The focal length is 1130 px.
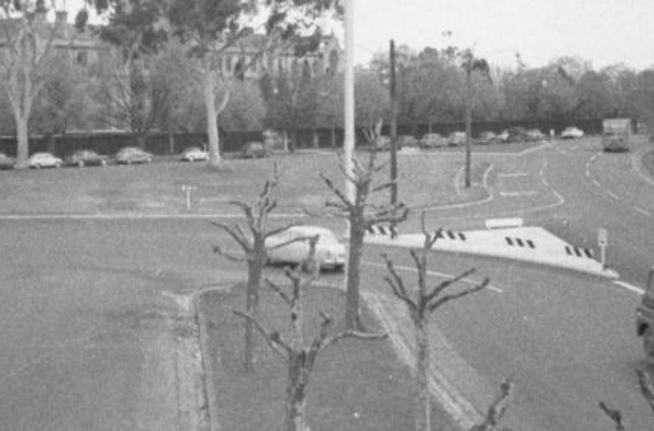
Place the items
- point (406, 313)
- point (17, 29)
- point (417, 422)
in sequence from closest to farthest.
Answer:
point (417, 422)
point (406, 313)
point (17, 29)

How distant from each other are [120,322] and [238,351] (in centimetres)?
433

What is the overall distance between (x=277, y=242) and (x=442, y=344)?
40.5 ft

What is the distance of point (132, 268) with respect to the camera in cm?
3436

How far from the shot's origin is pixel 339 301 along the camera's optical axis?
27.9m

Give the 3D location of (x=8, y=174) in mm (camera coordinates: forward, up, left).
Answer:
(67223, 2418, 19421)

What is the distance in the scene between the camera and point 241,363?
21140 millimetres

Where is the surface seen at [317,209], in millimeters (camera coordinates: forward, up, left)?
(53123, 312, 509)

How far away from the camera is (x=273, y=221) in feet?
159

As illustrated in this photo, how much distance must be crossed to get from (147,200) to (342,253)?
25481 millimetres

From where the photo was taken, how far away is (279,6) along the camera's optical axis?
62235 millimetres

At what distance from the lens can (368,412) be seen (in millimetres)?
17895

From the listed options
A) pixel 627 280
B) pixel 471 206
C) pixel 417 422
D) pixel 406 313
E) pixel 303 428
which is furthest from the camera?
pixel 471 206

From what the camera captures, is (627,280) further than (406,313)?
Yes

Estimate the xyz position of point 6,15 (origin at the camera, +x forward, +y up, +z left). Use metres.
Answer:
(64.42, 11.76, 18.93)

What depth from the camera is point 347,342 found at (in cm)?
2311

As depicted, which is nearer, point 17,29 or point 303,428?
point 303,428

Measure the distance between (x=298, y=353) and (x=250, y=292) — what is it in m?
8.22

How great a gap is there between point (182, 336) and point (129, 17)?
40926mm

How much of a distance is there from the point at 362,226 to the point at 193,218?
2944 centimetres

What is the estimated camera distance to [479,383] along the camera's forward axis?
810 inches

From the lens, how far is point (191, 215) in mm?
51774
